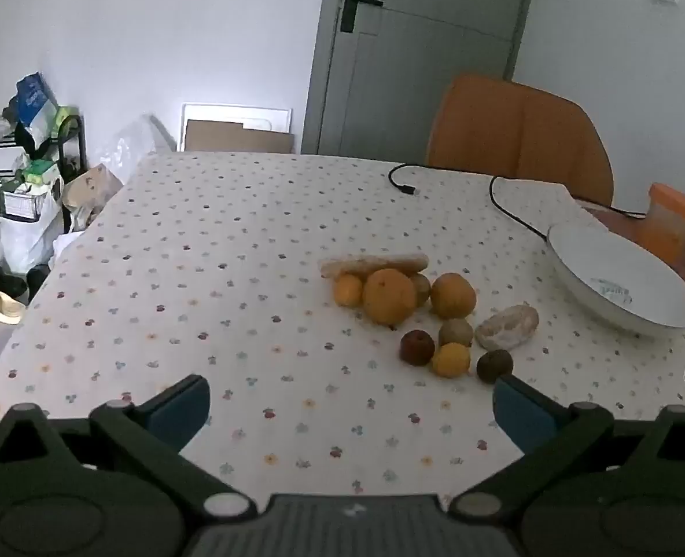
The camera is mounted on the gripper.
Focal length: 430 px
Between pixel (267,428) and pixel (540,297), how much farther out is the latter (millimetres)? No need to be exact. Answer: 157 mm
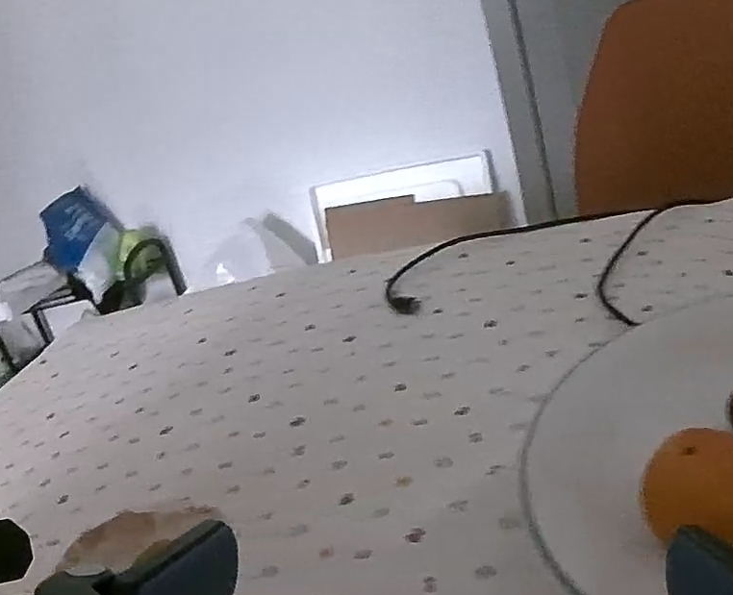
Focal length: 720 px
Between pixel (246,318) and pixel (580,25), how much farther out is the latter (millimetres)? No need to be exact. Answer: 974 mm
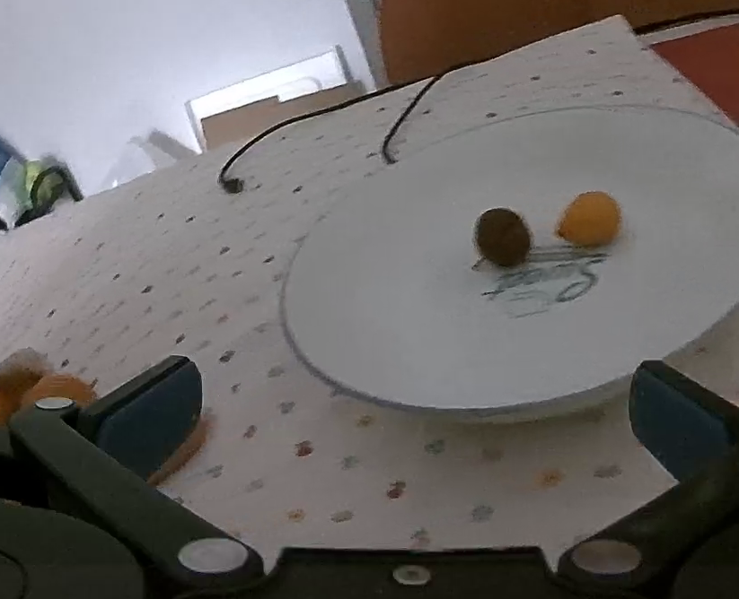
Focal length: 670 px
Between pixel (518,299) and pixel (76,271), how much farther out is the latter (millimetres)? No need to be exact. Answer: 207 mm
